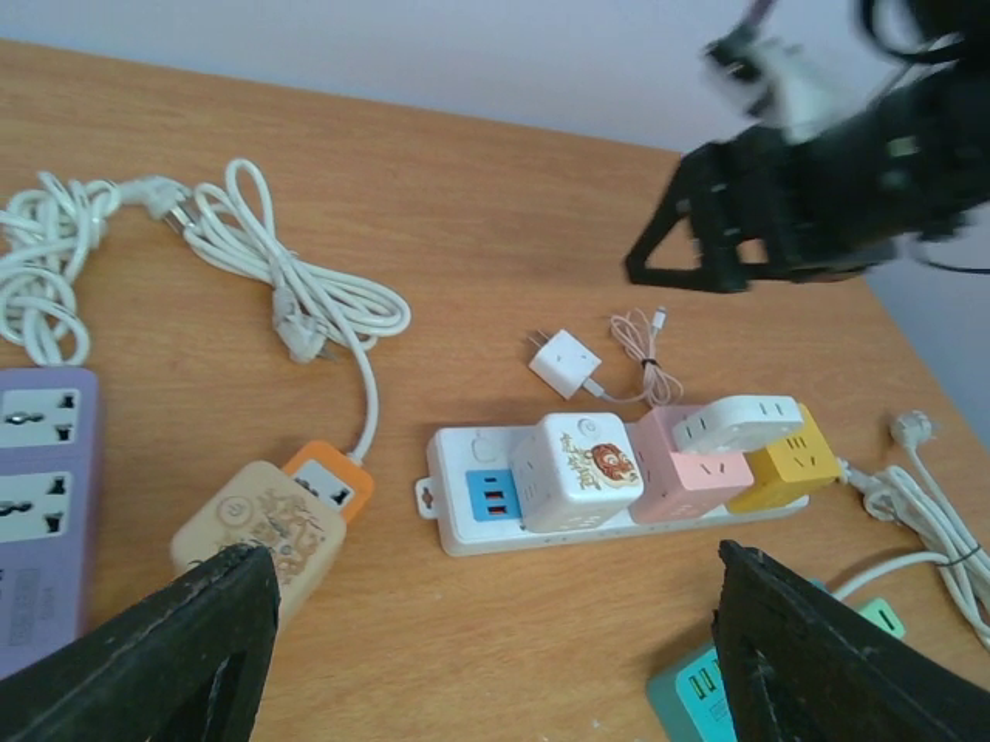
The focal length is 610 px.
Question: how much further does the gripper need to advance to be level with the teal power strip seen at (689, 702)
Give it in cm. Just the number.
Answer: 16.0

Question: Would the gripper still be short of the yellow cube seen at (795, 464) after advancing 10 centimetres in the direction it points? Answer yes or no.
Answer: yes

Question: Compute the distance between the fingertips and the plug seen at (565, 364). Give it in cm. Just the number.
Answer: 38.4

Question: Which direction, left or right, aligns the end effector with the yellow cube seen at (795, 464)?
Answer: right

